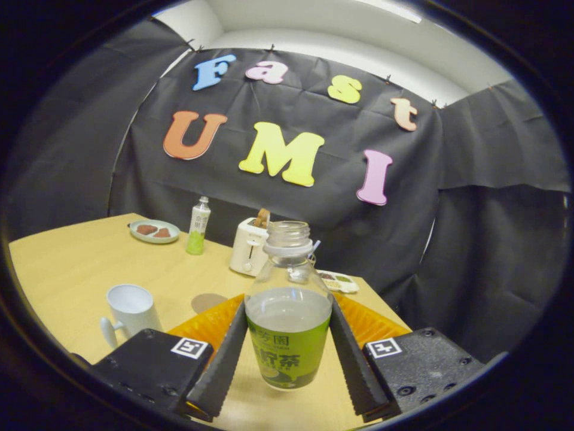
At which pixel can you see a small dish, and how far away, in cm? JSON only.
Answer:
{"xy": [342, 281], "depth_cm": 64.2}

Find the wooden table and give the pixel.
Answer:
(76,269)

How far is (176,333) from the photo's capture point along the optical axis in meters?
0.073

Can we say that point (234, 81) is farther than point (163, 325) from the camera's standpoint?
Yes

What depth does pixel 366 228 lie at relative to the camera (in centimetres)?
80.5

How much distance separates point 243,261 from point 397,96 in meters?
1.284

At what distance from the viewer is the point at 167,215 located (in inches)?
30.57

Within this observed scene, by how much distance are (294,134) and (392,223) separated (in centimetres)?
64.5

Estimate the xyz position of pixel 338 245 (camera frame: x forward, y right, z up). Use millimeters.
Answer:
(808, 224, -147)

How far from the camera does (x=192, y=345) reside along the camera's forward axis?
0.061m

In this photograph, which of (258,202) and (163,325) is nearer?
(163,325)

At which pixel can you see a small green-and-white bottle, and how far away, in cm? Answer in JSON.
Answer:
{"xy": [198, 227], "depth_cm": 56.7}

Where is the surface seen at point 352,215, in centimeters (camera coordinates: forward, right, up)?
(80.1, 28.2, 0.2)

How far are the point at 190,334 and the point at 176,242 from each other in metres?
0.655

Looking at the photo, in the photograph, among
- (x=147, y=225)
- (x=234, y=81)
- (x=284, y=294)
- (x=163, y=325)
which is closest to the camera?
(x=284, y=294)

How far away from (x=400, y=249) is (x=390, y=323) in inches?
34.90

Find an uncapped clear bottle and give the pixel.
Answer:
[289, 310]

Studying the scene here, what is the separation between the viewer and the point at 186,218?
783mm

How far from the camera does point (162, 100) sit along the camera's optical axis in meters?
0.744

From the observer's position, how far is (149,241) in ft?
1.691

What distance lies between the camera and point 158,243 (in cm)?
54.9

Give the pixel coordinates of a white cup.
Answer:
(130,307)

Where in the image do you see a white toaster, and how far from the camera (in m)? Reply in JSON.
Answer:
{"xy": [249, 245], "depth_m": 0.536}
